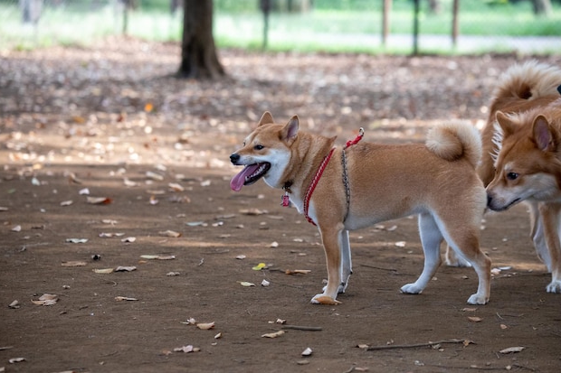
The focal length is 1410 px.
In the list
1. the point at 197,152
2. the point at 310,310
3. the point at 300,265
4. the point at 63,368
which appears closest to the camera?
the point at 63,368

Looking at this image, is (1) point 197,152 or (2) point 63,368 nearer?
(2) point 63,368

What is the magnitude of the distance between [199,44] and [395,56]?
1038 centimetres

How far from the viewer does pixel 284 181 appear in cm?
929

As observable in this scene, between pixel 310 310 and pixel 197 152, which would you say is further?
pixel 197 152

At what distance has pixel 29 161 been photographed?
1658 cm

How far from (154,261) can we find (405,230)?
284 cm

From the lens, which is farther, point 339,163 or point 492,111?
point 492,111

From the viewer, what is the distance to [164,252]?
11044mm

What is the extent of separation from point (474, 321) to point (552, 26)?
33.9 m

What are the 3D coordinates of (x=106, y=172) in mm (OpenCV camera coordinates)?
(-1959, -163, 15825)

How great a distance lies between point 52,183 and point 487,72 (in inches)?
688

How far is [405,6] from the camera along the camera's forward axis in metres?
61.7

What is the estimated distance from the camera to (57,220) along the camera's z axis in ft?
40.9

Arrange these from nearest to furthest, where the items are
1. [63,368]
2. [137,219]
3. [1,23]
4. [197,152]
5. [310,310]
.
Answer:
1. [63,368]
2. [310,310]
3. [137,219]
4. [197,152]
5. [1,23]

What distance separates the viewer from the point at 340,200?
911 centimetres

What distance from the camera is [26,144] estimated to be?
18.1m

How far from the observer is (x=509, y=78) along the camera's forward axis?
36.5ft

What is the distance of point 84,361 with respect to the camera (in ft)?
24.2

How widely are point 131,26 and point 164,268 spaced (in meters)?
36.3

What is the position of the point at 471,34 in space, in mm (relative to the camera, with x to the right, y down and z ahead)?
(5727, -4549, 42100)

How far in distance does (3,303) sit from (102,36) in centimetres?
3447

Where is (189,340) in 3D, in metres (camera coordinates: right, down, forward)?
(-0.51, 0.87, 7.94)
